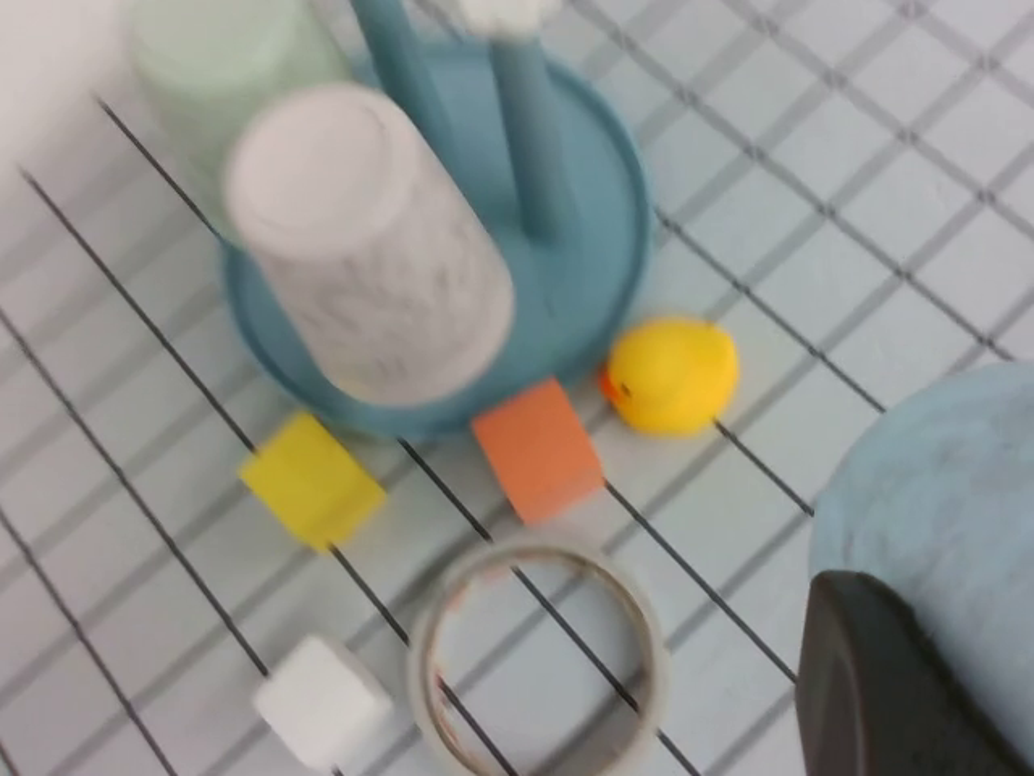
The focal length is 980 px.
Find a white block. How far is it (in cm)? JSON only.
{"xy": [322, 704], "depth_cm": 35.3}
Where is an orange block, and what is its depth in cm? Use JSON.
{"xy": [537, 450], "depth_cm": 36.6}
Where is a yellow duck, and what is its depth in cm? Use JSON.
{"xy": [672, 377], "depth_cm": 37.0}
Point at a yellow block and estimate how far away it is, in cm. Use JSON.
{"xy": [312, 480], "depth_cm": 37.9}
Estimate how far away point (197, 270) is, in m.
0.446
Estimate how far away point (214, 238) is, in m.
0.452
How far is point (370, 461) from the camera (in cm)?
40.4
